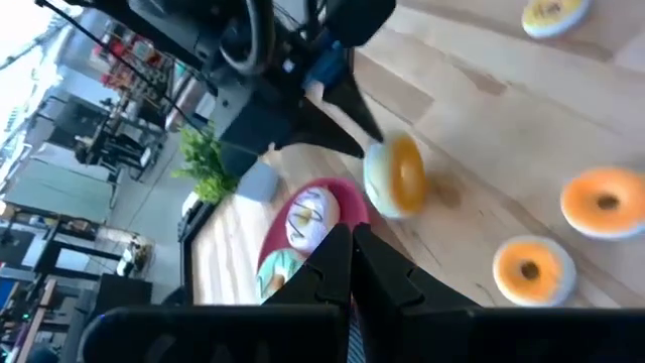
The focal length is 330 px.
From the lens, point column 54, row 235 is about 3765 mm away.
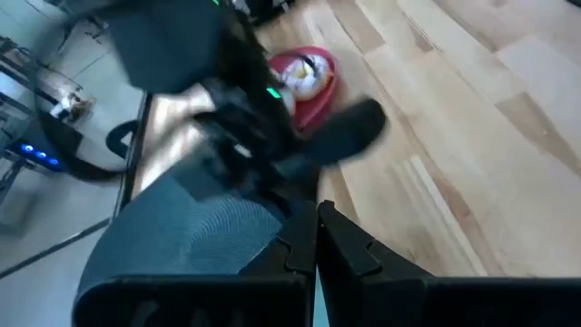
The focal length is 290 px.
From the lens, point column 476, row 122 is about 321 mm away.
